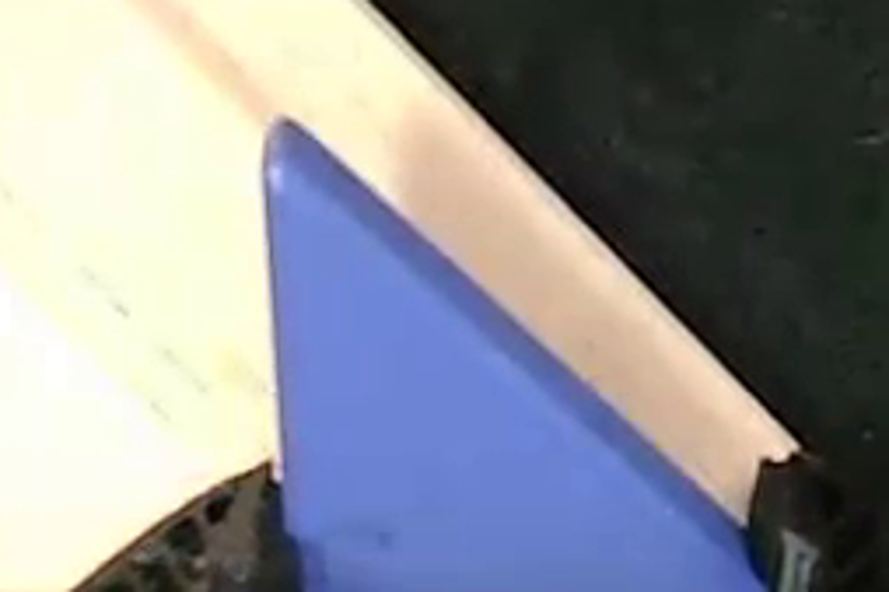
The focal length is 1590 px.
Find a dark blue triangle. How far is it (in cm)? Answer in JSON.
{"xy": [509, 562], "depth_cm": 12.4}
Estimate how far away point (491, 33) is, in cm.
13.1
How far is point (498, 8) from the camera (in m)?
0.131
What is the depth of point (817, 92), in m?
0.135
